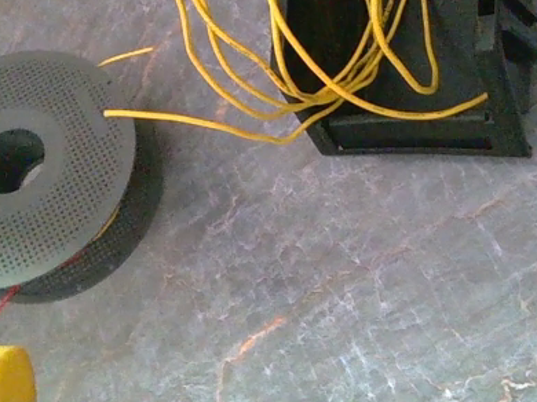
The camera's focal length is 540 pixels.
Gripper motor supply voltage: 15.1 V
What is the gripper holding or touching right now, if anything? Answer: Nothing that can be seen.
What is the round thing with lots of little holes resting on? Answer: It's resting on a grey, marble-patterned surface.
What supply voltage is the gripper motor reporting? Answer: The gripper motor is reporting a supply voltage of 15.1 V.
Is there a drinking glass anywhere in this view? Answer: No, there's no drinking glass in view.
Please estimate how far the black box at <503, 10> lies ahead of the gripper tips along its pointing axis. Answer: around 156 mm
